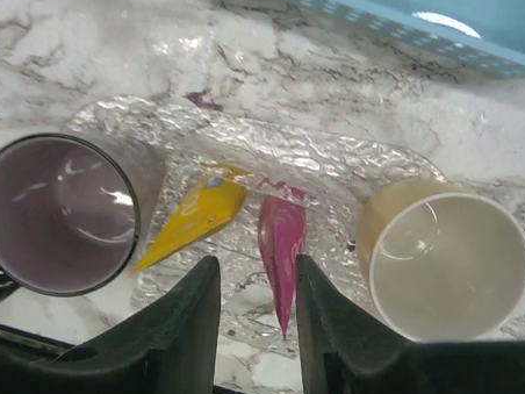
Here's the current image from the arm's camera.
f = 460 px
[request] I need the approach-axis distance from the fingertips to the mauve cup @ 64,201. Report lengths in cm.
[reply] The mauve cup @ 64,201: 13 cm.
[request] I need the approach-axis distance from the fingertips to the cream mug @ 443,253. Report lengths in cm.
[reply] The cream mug @ 443,253: 9 cm.
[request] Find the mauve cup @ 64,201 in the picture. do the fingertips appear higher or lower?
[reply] In the picture, the fingertips appear lower than the mauve cup @ 64,201.
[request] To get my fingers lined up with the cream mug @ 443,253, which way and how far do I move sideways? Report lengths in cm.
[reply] Estimate: 12 cm right.
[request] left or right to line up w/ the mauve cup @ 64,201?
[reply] Left.
